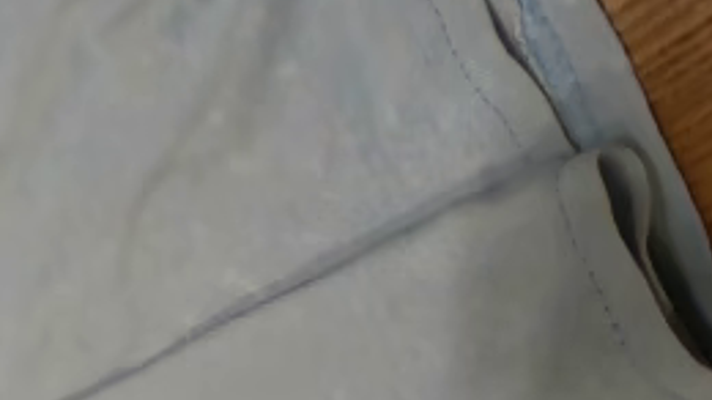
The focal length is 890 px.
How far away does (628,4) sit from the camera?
15.1 cm

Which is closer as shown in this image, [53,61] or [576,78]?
[576,78]

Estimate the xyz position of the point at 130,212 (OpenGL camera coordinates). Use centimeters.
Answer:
(-5.6, -0.3, -21.6)

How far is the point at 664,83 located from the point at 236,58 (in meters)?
0.085

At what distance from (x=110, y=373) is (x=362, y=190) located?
0.333ft

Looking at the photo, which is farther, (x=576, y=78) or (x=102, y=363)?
(x=102, y=363)

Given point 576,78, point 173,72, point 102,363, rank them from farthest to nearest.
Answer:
1. point 102,363
2. point 173,72
3. point 576,78

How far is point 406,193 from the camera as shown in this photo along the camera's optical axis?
0.181 metres

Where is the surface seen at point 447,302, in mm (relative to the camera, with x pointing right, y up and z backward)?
(19, -22, -186)

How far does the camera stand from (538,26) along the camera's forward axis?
15.8cm

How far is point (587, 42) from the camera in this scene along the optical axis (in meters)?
0.156

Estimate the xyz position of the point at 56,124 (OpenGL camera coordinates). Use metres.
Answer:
(-0.074, 0.018, -0.216)

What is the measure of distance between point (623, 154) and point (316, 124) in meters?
0.061

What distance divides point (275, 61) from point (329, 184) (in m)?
0.028

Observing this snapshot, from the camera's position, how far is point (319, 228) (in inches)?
7.63

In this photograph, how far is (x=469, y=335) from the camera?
18.7cm

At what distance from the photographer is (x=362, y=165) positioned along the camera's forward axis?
18.3cm

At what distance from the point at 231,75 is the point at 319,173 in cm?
2.8

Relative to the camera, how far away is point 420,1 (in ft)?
0.544

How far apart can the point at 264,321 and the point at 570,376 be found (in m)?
0.072

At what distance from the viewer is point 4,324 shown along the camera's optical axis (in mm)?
253

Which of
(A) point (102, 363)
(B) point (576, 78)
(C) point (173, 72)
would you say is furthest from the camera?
(A) point (102, 363)

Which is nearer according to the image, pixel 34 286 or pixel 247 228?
pixel 247 228
